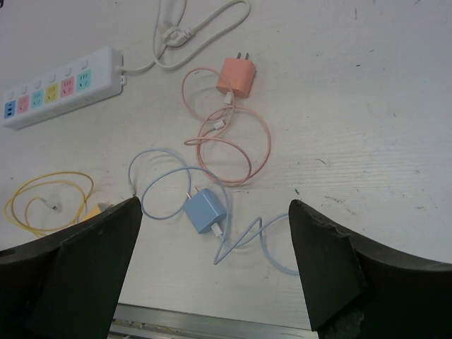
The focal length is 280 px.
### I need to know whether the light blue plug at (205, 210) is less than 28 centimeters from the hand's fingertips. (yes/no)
yes

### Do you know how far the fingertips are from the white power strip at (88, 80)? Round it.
approximately 17 inches

